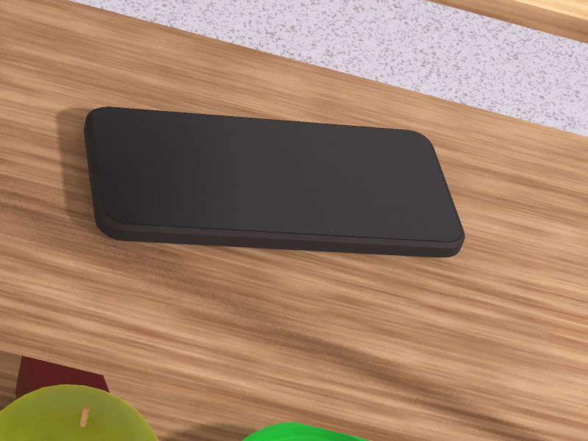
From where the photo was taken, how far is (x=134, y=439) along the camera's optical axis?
25.27 inches

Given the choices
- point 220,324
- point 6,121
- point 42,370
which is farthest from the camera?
point 42,370

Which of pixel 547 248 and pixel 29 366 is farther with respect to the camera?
pixel 29 366

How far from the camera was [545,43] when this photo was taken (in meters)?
2.254

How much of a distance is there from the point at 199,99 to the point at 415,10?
1.622 m

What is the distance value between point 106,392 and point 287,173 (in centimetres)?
12.7

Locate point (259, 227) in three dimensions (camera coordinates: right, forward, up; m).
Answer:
(-0.013, 0.584, -0.003)

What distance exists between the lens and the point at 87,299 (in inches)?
21.58

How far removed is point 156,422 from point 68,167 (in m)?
0.188

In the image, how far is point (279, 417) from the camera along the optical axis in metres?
0.539

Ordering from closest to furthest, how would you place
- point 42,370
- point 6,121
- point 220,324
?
1. point 220,324
2. point 6,121
3. point 42,370

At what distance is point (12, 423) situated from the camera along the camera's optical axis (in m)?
0.637

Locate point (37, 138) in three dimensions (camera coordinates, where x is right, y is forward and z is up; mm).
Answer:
(-97, 603, 31)

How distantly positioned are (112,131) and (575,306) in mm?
188

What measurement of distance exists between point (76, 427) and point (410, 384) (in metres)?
0.150

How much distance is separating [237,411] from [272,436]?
0.145ft

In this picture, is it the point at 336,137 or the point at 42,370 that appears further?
the point at 42,370

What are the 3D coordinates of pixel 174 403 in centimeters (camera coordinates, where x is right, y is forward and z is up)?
(-5.6, 75.5, -8.6)

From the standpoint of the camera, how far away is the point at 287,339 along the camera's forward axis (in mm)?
557

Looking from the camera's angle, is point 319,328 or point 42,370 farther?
point 42,370

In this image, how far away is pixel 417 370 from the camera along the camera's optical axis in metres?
0.562

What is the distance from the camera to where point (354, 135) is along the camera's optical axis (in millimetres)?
639

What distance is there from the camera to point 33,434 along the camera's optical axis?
2.065ft
